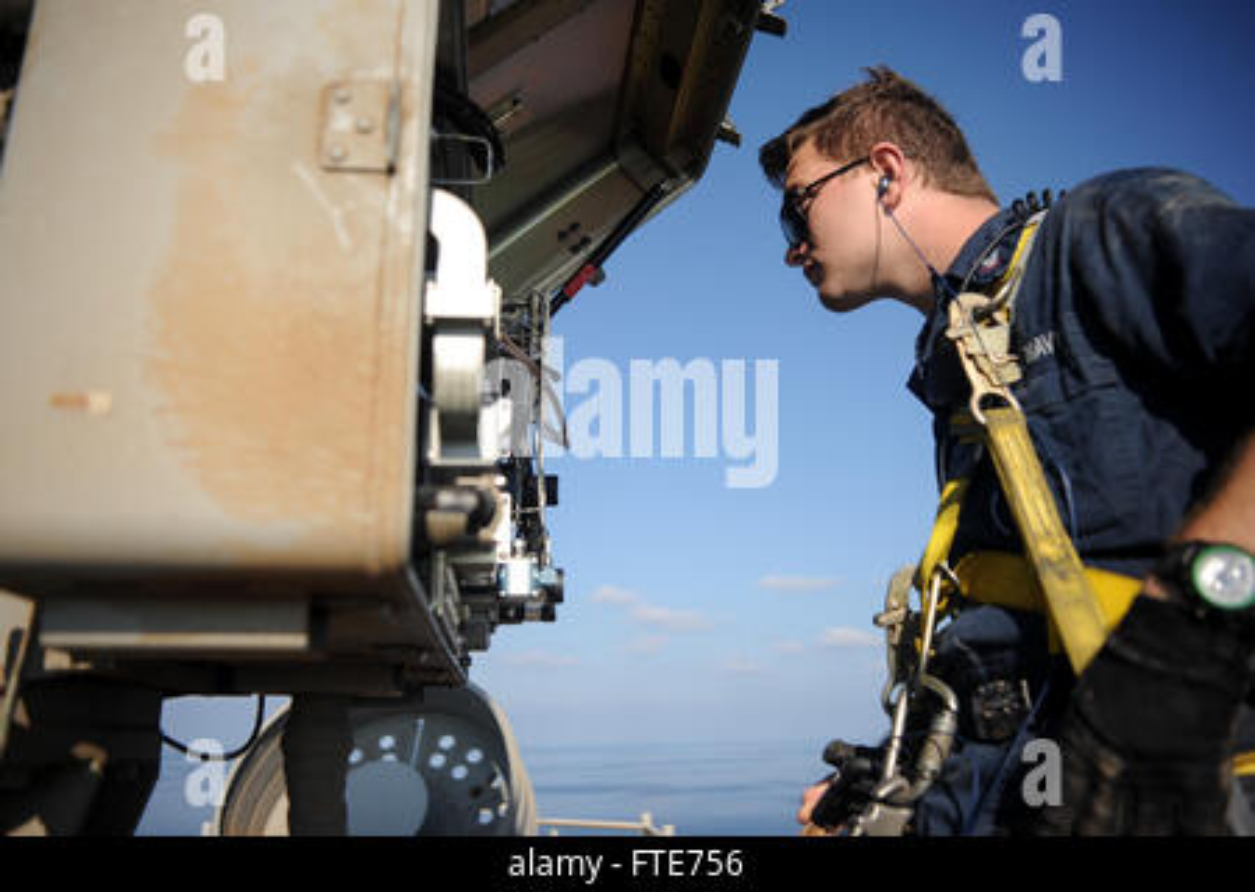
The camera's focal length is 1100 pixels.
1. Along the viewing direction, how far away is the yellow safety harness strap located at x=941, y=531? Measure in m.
1.324
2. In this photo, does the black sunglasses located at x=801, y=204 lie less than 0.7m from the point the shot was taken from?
no
